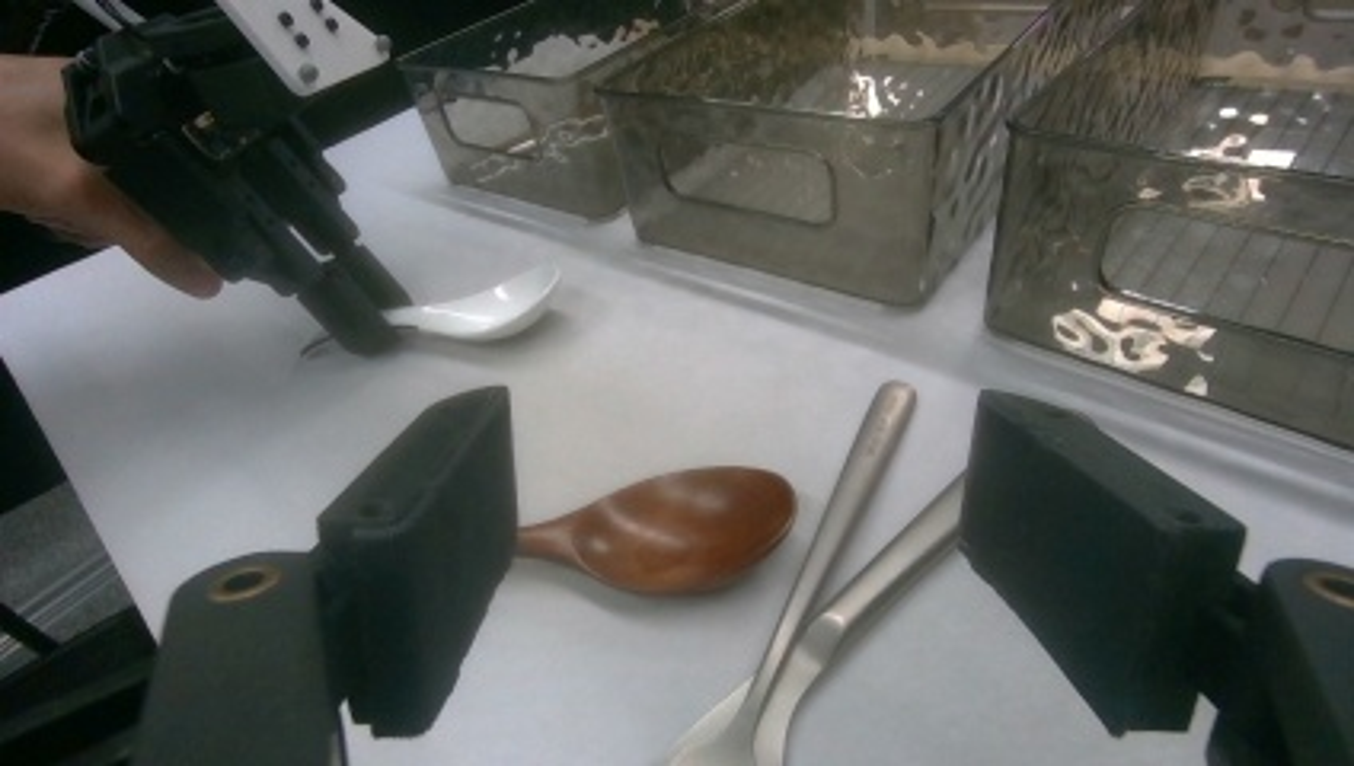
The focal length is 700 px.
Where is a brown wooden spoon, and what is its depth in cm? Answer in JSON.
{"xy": [675, 534], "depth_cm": 19.2}
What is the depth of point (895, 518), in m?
0.204
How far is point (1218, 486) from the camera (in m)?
0.193
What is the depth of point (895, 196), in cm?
24.2
